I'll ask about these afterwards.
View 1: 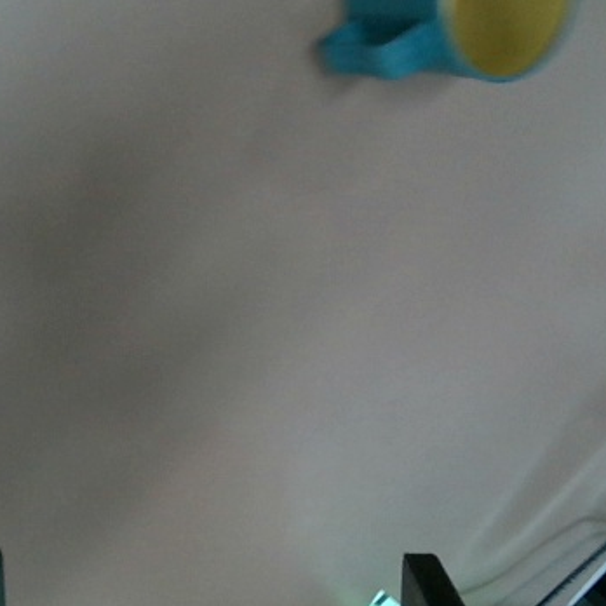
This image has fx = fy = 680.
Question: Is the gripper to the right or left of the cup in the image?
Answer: left

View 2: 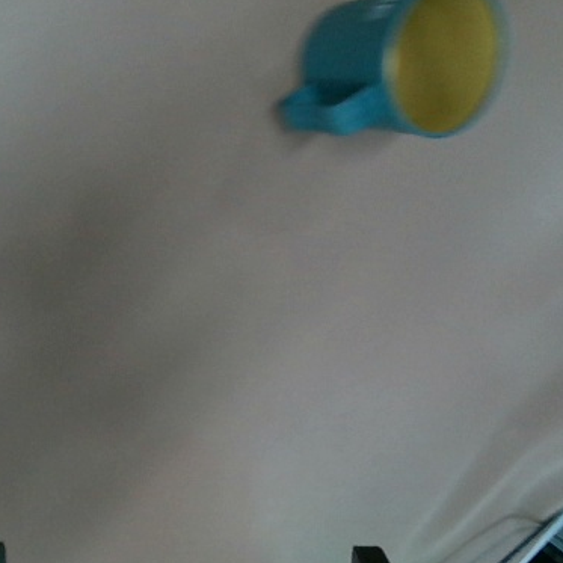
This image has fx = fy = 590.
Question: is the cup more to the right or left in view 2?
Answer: right

